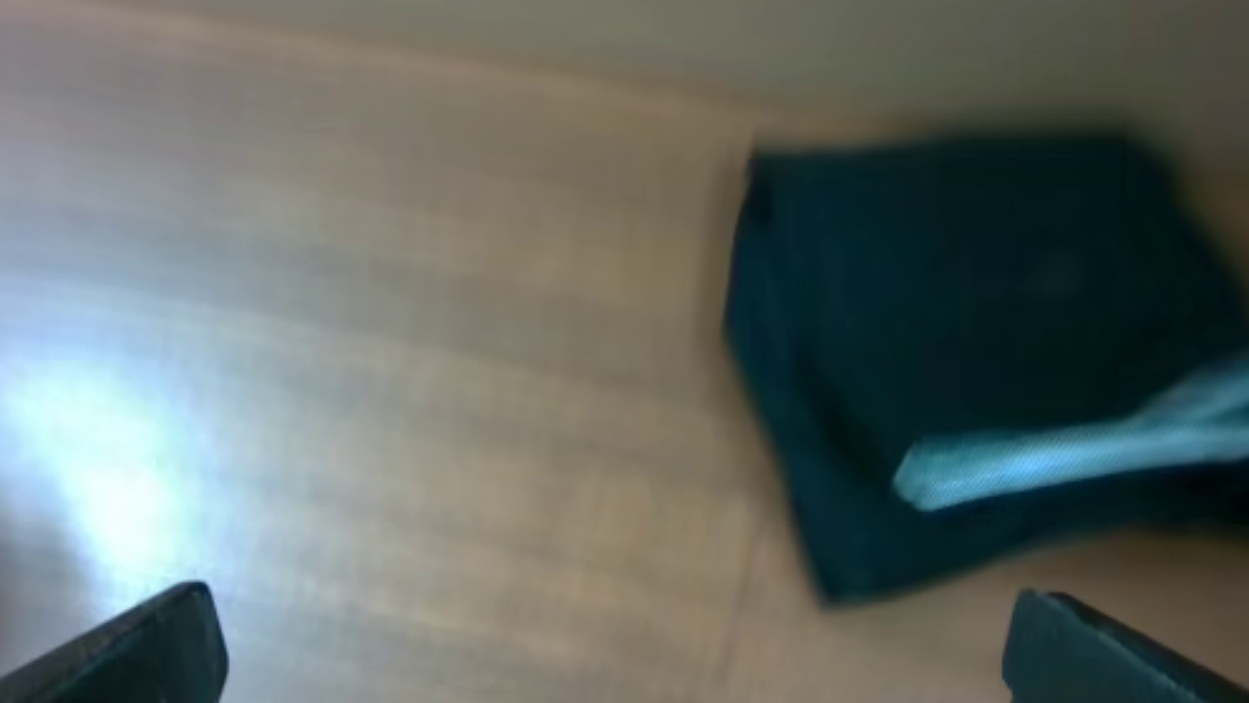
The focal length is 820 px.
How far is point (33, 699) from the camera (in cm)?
6.5
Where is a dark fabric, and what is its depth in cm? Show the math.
Position in the image: (983, 288)
Endpoints: (750, 386), (1247, 309)
Apparent span = sqrt((1247 - 750)^2 + (386 - 309)^2) = 503 px
Physical span: about 26.1 cm
Depth = focal length * physical span / apparent span = 820 * 26.1 / 503 = 42.5 cm
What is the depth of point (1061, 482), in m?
0.384
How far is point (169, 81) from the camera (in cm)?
56.4
